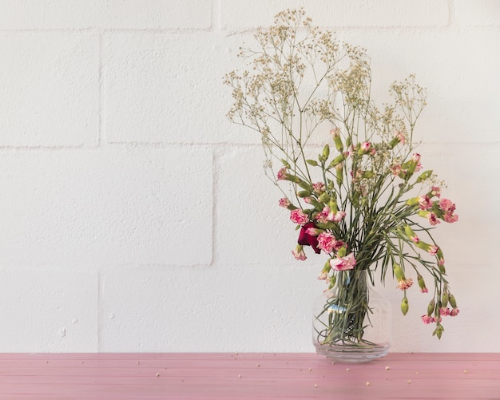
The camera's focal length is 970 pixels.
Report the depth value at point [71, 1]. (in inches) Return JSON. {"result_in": 65.9}
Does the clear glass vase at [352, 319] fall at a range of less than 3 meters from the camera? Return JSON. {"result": true}
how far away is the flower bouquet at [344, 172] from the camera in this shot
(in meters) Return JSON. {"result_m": 1.644}
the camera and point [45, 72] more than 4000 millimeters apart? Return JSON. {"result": false}
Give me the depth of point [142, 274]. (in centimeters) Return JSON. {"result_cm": 166.3}
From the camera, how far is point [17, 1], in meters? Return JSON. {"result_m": 1.676}
